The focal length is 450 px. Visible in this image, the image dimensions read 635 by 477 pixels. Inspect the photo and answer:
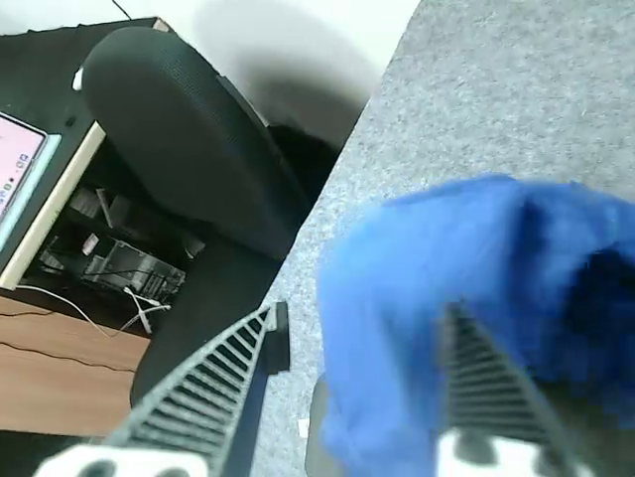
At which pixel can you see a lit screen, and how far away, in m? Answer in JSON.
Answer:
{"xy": [15, 149], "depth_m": 0.894}

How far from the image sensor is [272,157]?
2.029 feet

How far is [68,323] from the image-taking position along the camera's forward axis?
1011 mm

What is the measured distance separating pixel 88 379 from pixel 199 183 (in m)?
0.674

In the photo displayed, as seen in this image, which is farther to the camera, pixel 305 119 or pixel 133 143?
pixel 305 119

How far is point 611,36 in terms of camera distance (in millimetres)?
388

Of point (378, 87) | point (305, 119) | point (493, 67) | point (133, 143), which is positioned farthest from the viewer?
point (305, 119)

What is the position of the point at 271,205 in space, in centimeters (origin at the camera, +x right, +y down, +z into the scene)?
(-6.4, -4.9, 64.0)

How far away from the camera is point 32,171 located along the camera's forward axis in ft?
2.904

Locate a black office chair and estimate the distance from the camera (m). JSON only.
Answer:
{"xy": [190, 160], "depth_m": 0.676}

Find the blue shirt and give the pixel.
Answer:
(466, 269)

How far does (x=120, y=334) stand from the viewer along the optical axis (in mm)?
1106

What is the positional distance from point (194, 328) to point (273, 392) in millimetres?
606

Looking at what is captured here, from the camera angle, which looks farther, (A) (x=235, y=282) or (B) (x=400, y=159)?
(A) (x=235, y=282)

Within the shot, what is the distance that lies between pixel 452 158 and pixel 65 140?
752 mm

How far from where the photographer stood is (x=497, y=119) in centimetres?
41.3

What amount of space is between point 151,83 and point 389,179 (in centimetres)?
35.2

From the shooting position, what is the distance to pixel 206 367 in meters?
0.100

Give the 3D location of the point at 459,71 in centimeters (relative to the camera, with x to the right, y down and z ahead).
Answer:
(14.7, -17.2, 45.8)

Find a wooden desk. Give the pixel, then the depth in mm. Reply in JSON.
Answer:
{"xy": [60, 373], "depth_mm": 1026}

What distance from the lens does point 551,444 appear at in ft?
0.259
